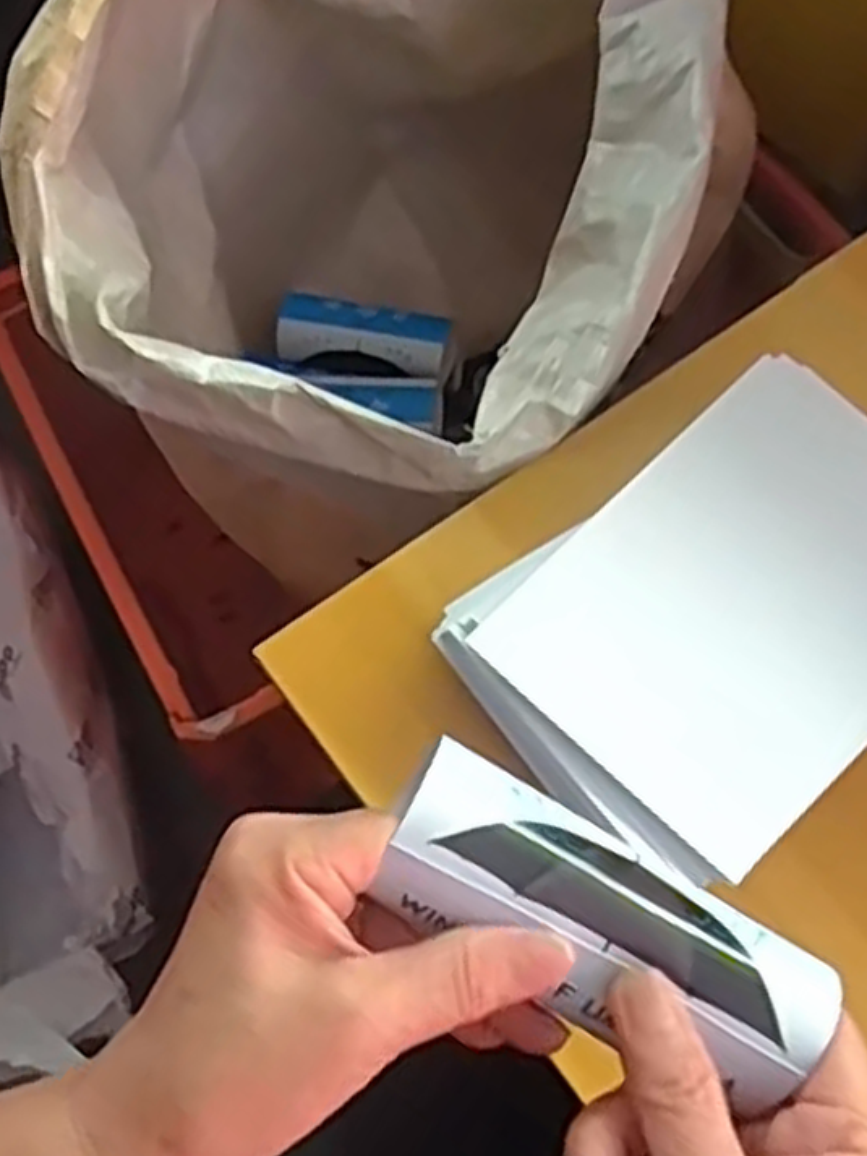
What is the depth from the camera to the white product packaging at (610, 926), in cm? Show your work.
Edge pixels: (401, 808), (822, 1060)
Physical size across the line of sight ≈ 12.6 cm
Apparent size = sqrt((822 - 401)^2 + (1060 - 808)^2) = 491 px
Focal length ≈ 1130 px
Distance = focal length * physical size / apparent size = 1130 * 12.6 / 491 = 29.0 cm
